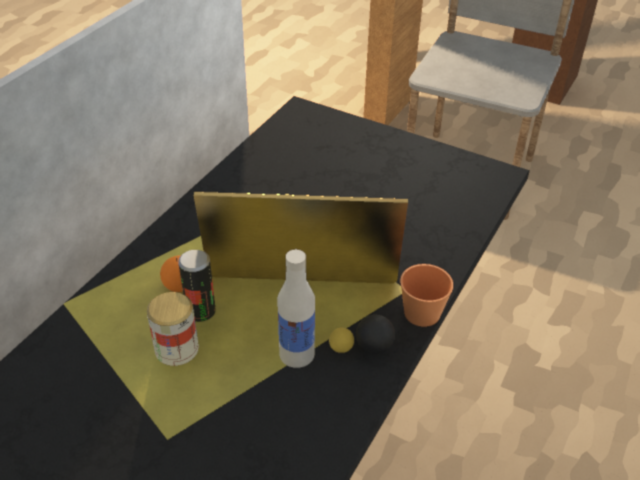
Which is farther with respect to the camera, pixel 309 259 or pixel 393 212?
pixel 309 259

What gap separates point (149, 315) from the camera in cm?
123.9

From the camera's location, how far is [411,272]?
1374 millimetres

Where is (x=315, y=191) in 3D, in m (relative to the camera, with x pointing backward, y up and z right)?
(-1.651, 0.104, -0.010)

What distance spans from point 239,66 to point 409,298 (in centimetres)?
89.7

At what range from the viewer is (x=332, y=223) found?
1322mm

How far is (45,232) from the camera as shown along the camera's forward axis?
1521 millimetres

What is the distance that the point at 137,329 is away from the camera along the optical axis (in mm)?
1359

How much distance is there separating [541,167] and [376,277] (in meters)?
1.754

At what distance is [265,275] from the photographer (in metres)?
1.444

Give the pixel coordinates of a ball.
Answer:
(341, 340)

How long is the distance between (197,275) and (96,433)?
0.296 meters

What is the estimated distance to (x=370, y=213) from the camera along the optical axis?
1298 millimetres

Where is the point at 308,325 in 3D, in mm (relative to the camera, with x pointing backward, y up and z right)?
(-1240, -138, -19)

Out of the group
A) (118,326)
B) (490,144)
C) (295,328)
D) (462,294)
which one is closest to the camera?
(295,328)

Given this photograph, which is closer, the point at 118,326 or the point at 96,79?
the point at 118,326

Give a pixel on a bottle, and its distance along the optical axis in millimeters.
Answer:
(296, 314), 1211 millimeters

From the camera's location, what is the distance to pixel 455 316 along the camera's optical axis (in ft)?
7.891

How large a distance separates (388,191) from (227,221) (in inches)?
17.85
